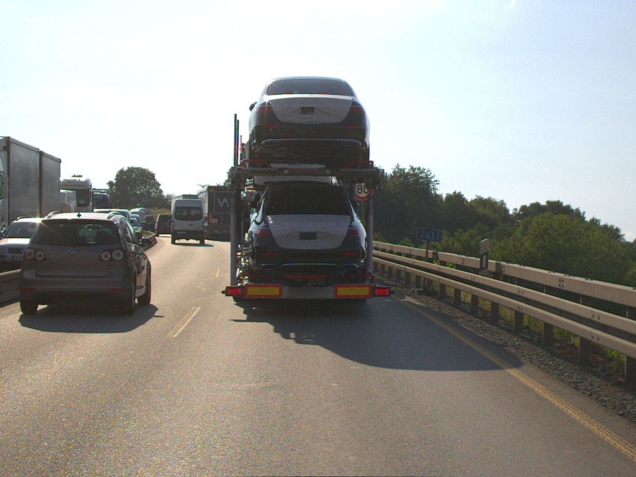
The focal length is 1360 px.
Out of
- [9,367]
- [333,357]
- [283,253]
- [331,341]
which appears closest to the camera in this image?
[9,367]

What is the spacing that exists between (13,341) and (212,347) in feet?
8.05

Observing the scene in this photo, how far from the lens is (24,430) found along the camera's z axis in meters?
9.57

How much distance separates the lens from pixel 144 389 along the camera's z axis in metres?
12.1

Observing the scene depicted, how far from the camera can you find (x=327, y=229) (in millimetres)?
20207

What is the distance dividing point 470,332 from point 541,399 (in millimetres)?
6624

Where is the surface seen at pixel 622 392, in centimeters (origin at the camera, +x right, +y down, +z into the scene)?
(273, 137, 1220)

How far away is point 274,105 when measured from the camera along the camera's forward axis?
20.2 meters

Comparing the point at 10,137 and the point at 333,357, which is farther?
the point at 10,137

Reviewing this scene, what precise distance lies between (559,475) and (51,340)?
9.60 metres

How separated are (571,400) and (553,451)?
8.54ft

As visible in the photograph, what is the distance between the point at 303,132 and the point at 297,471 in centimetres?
1235

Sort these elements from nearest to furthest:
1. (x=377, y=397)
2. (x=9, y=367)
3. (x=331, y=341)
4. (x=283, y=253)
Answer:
(x=377, y=397) → (x=9, y=367) → (x=331, y=341) → (x=283, y=253)

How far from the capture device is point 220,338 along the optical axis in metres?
17.2

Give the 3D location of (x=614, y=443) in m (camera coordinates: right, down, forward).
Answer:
(2.05, 1.40, 9.41)

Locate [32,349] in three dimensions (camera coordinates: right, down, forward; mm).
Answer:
(-3227, 1252, 15428)

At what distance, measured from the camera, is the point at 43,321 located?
19318mm

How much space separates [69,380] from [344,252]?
387 inches

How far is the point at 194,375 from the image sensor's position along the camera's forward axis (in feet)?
43.2

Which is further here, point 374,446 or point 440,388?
point 440,388

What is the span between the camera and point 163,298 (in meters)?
25.0

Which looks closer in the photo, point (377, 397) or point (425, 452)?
point (425, 452)

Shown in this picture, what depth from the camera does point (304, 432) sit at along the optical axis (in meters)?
9.84
